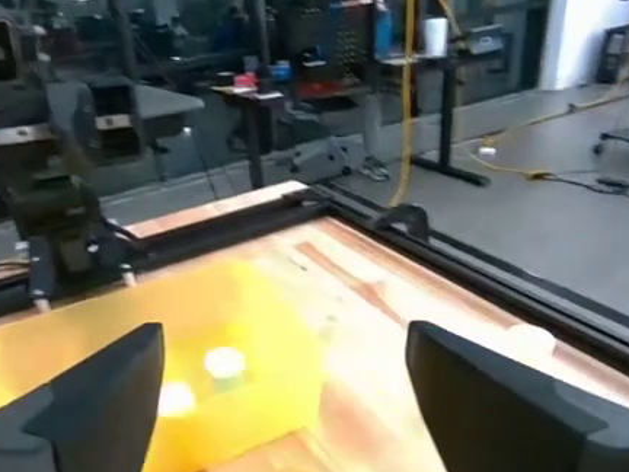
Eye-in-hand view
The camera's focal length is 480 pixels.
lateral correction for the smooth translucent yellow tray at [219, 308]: left
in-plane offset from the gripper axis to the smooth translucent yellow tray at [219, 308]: left by 4.2 cm; down by 16.4 cm
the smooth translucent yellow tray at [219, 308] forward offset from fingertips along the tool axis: 34.7 cm
